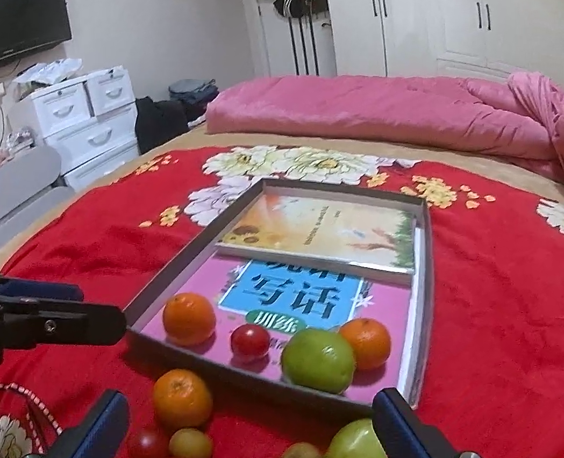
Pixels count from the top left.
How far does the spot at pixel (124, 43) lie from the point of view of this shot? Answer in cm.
About 174.7 cm
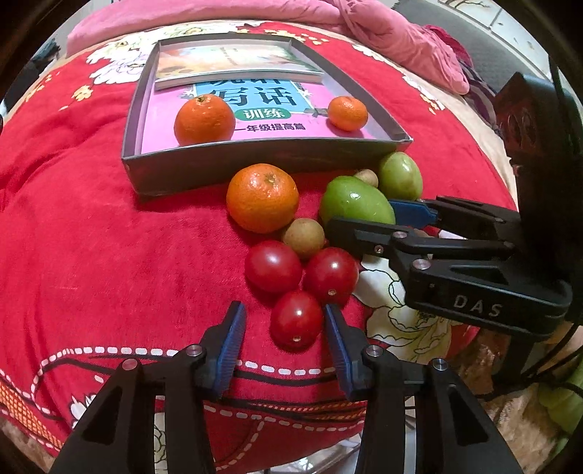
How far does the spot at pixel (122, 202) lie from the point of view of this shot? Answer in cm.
About 11.0 cm
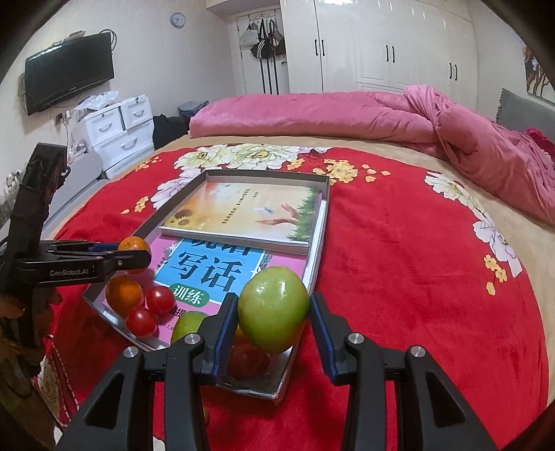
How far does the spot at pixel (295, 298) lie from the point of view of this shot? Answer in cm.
About 10.4 cm
